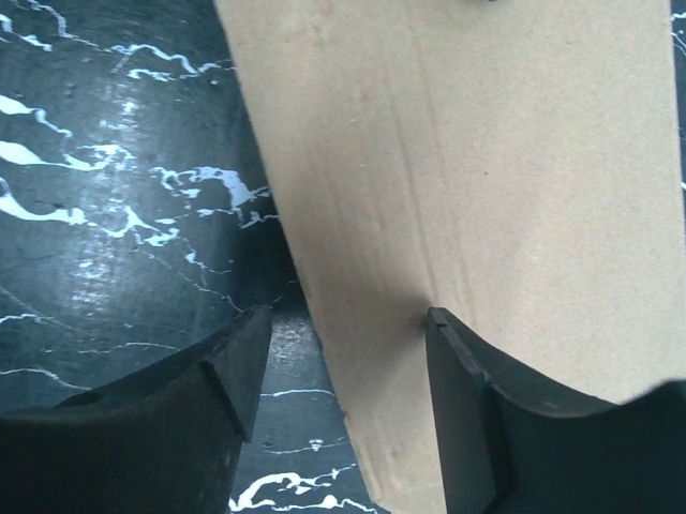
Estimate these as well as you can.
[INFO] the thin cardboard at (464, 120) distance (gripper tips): 3 inches
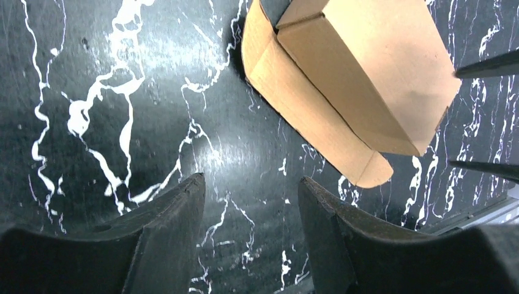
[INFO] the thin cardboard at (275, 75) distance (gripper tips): 4 inches
